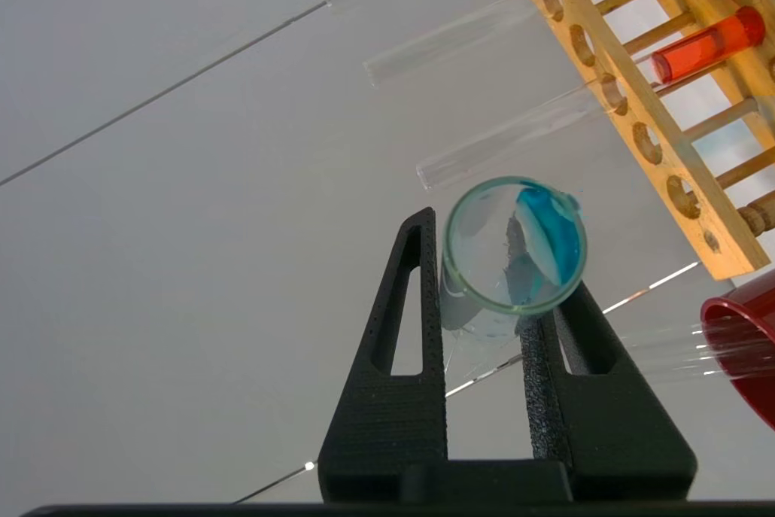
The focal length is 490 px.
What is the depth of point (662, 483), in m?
0.066
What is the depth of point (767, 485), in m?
0.385
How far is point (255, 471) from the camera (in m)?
0.428
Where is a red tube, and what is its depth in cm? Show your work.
Pixel: (737, 32)
Opposite edges: (656, 72), (762, 19)
Apparent span = sqrt((762 - 656)**2 + (72 - 19)**2) = 119 px
Physical span ~ 5.4 cm
Distance from the camera = focal length * physical span / apparent span = 490 * 5.4 / 119 = 22.2 cm
